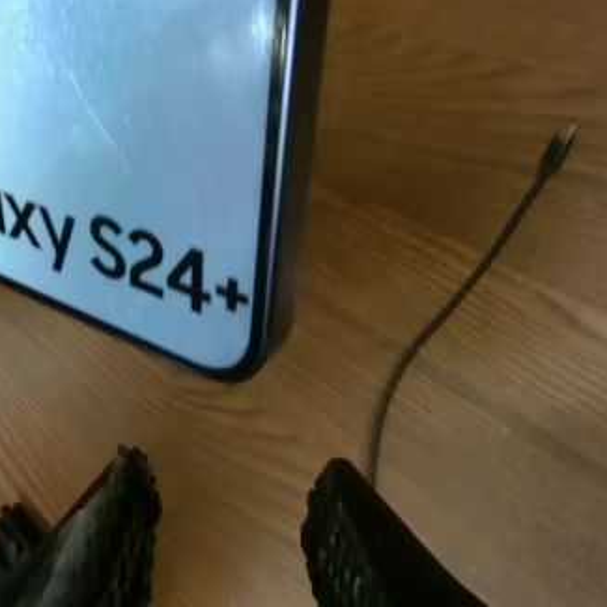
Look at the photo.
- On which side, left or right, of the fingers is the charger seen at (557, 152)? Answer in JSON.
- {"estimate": "right"}
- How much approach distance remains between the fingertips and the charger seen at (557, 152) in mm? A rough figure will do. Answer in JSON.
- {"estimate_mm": 286}
